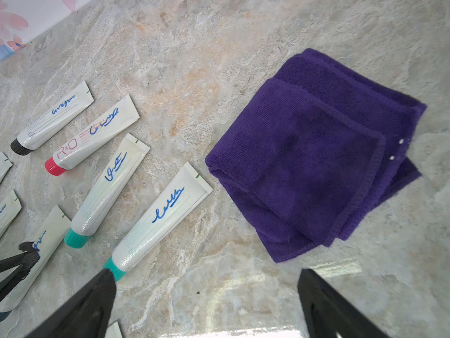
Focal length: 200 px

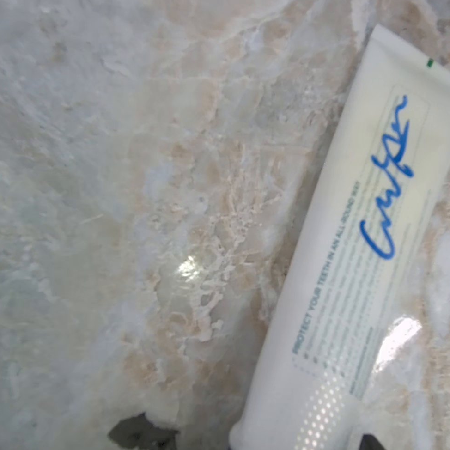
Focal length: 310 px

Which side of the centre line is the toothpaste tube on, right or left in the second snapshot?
right

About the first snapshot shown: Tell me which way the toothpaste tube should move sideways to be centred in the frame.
right

